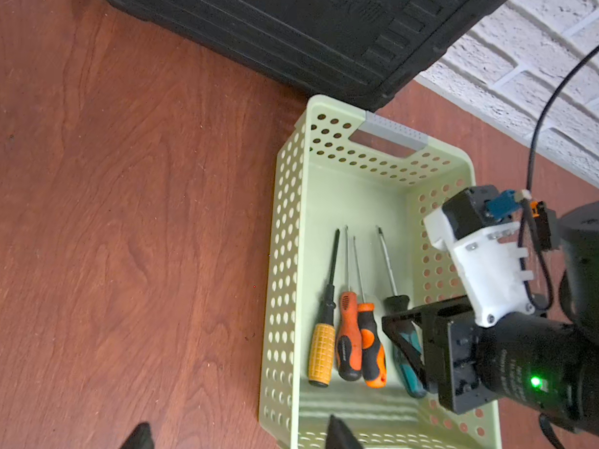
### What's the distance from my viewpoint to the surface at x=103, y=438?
227 mm

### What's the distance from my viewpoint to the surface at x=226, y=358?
291 mm

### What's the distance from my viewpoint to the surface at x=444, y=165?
410 mm

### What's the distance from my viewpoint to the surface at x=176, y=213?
304 mm

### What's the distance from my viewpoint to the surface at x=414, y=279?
421 mm

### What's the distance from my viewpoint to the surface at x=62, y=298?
238 mm

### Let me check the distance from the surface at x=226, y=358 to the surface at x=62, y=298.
148 mm

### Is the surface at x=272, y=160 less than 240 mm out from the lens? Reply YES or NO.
NO

